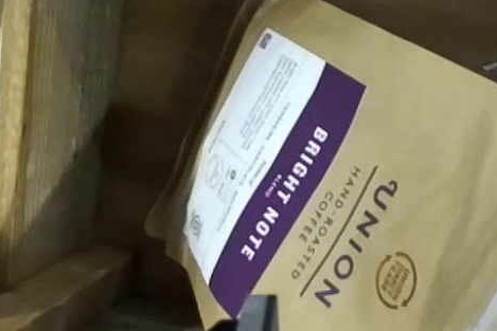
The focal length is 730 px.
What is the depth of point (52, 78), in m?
0.28
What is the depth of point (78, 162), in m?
0.33
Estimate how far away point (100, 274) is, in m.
0.32
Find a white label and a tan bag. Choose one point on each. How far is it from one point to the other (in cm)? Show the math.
White label: at (282, 69), depth ≈ 27.2 cm
Tan bag: at (386, 196), depth ≈ 22.9 cm
Gap across the image ≈ 6.1 cm
Depth gap = 27.2 − 22.9 = 4.3 cm
Total distance = √(gap across the image² + depth gap²) = √(6.1² + 4.3²) = 7.5 cm
